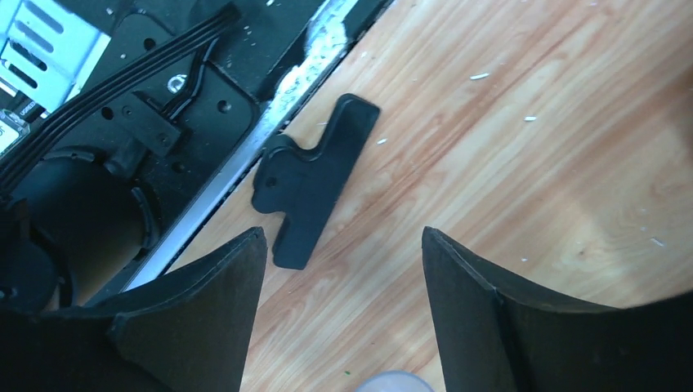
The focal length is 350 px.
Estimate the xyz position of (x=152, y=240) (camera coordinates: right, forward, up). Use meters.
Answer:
(-0.103, 0.188, -0.025)

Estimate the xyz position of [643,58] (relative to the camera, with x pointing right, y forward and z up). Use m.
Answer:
(0.139, 0.160, 0.063)

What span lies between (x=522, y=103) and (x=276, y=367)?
221 mm

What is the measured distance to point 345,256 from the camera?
20.5 centimetres

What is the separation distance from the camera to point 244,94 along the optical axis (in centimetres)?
17.0

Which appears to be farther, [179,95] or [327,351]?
[327,351]

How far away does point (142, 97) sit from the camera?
0.550 feet

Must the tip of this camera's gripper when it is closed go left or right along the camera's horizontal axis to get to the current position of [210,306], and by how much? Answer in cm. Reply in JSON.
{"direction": "left", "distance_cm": 2.8}

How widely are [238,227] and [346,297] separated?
0.255 feet

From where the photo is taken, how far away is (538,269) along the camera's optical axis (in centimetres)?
20.3

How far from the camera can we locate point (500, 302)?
0.072 m

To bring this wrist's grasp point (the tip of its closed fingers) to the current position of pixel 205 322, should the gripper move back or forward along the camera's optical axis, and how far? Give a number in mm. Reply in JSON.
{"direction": "back", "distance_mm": 63}

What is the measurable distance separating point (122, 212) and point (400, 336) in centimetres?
17.5

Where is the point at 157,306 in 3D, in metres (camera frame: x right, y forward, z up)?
(-0.037, 0.069, -0.022)

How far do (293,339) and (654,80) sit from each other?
0.241 metres

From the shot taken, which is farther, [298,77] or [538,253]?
[538,253]

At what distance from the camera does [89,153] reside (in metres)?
0.171

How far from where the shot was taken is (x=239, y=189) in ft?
0.629

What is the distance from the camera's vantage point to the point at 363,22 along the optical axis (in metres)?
0.159

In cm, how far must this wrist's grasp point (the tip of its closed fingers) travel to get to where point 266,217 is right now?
6.1

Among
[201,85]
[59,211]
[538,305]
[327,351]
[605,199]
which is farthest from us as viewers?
[327,351]

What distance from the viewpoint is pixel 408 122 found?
0.175 meters

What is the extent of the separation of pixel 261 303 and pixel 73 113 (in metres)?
0.143

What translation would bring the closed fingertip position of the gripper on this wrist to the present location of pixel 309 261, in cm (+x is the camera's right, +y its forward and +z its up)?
(-1.4, 5.7, -2.2)

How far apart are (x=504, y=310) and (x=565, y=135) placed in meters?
0.142

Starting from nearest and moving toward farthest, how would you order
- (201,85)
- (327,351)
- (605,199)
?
(201,85) < (605,199) < (327,351)
